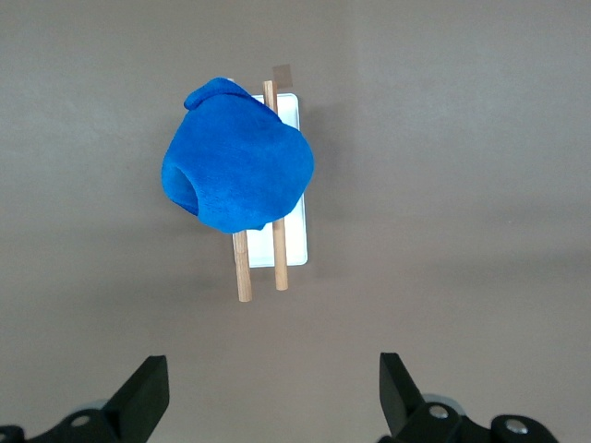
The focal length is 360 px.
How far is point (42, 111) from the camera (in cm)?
49.1
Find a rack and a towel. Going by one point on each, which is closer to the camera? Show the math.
Rack: at (243, 272), depth ≈ 40.0 cm
Towel: at (235, 170), depth ≈ 33.3 cm
Depths: 33.3 < 40.0
Answer: towel
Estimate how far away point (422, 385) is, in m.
0.567
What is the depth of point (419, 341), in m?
0.553
